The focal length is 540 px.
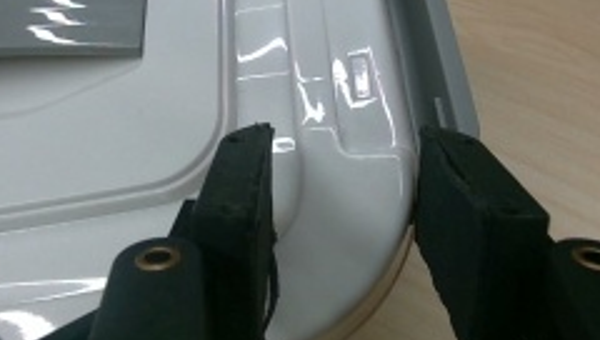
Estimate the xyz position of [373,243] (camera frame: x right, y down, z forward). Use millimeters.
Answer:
(12, 12, 91)

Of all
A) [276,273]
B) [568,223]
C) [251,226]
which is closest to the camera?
[251,226]

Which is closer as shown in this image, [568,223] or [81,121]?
[81,121]

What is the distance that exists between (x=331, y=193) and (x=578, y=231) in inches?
6.84

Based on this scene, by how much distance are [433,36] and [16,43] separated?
90mm

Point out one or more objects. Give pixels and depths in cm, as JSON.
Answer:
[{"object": "grey latch", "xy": [426, 23], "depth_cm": 12.1}, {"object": "lid", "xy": [81, 123], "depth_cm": 11.0}]

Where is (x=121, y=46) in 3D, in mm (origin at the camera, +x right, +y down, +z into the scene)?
(-38, -27, 115)

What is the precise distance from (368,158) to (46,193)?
6.2 cm

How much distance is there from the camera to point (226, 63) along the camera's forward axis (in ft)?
0.368

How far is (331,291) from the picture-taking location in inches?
3.51

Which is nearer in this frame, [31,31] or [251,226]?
[251,226]

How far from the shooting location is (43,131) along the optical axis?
11.1 cm

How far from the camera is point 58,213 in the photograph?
10.2cm

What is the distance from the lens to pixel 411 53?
129 mm

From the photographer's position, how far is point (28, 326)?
3.71 inches

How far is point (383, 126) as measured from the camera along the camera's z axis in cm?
9.8

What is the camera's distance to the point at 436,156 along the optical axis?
0.086 meters

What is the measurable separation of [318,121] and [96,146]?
4.4 cm
